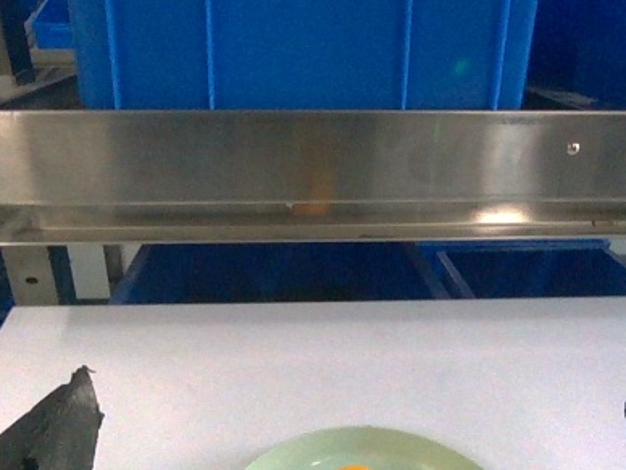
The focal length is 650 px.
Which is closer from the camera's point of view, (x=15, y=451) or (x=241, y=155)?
(x=15, y=451)

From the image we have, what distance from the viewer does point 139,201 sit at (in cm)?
47.1

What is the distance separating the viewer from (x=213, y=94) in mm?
450

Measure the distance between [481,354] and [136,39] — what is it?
0.344 m

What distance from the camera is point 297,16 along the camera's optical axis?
0.437 metres

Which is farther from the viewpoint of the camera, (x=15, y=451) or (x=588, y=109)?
(x=588, y=109)

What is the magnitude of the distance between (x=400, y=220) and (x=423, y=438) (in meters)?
0.169

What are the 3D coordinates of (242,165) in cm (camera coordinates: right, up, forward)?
(-5.1, 4.9, 46.5)

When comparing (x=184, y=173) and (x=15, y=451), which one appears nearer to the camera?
(x=15, y=451)

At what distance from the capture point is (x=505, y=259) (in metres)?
1.282

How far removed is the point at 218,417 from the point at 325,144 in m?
0.204

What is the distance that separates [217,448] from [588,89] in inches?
17.43

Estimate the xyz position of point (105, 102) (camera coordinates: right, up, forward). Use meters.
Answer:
(-0.146, 0.092, 0.453)

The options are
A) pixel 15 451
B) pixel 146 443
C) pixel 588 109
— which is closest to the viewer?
pixel 15 451

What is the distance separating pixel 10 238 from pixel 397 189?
0.298m

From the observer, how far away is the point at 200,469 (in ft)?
1.301

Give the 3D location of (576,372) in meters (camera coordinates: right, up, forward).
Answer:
(0.200, -0.105, 0.493)

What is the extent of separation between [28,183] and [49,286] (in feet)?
0.761

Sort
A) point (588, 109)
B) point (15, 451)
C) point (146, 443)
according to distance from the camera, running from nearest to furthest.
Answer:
point (15, 451) → point (146, 443) → point (588, 109)

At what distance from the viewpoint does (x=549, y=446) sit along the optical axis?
42.3cm

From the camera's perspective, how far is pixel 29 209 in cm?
49.5

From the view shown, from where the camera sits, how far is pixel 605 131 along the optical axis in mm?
476

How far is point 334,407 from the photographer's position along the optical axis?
1.474 ft
